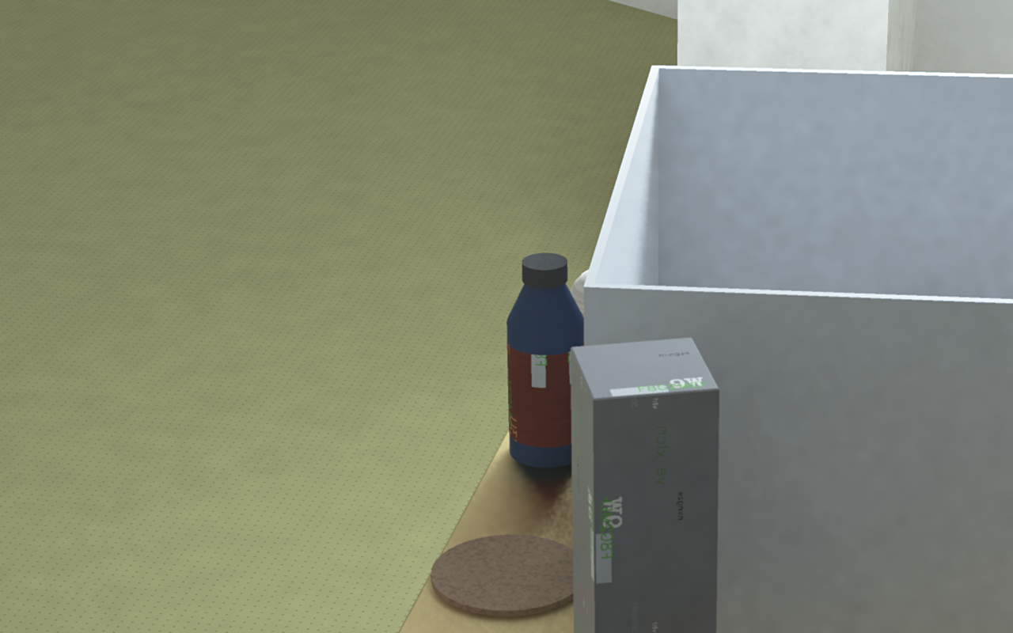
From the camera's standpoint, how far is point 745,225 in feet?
6.121

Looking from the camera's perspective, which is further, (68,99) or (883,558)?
(68,99)

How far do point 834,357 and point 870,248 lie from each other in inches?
15.97

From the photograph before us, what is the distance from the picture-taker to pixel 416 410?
12.045 feet

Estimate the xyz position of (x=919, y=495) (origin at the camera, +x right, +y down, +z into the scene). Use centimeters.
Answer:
(23.4, 10.1, 149.2)

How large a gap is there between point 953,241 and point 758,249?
0.447 ft

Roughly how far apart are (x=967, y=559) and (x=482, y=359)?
234.1 cm

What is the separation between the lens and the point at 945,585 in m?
1.512

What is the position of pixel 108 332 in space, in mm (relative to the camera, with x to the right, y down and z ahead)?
(-595, 24, 3941)

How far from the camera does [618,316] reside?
4.841 ft

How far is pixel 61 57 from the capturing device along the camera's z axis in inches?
204.46

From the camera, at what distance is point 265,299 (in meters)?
4.046

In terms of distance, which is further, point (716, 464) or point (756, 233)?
point (756, 233)

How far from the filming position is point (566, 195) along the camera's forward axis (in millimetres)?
4435

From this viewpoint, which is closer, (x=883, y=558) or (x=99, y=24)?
(x=883, y=558)

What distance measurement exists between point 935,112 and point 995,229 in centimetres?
9.6

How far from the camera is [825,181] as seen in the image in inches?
72.59
